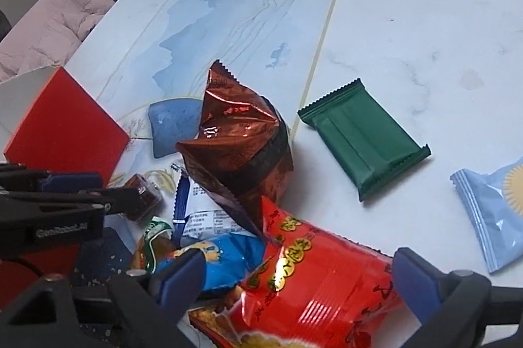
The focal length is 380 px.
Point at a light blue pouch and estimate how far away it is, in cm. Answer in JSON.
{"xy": [520, 207], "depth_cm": 17.6}
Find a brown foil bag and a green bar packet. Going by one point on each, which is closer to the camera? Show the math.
Brown foil bag: pixel (238, 157), depth: about 19.6 cm
Green bar packet: pixel (365, 140), depth: about 24.0 cm
Comparison: 19.6 < 24.0
Closer to the camera: brown foil bag
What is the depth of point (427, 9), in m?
0.309
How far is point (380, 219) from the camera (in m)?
0.219
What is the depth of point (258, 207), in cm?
20.7
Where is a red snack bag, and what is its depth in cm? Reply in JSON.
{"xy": [320, 291], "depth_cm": 14.6}
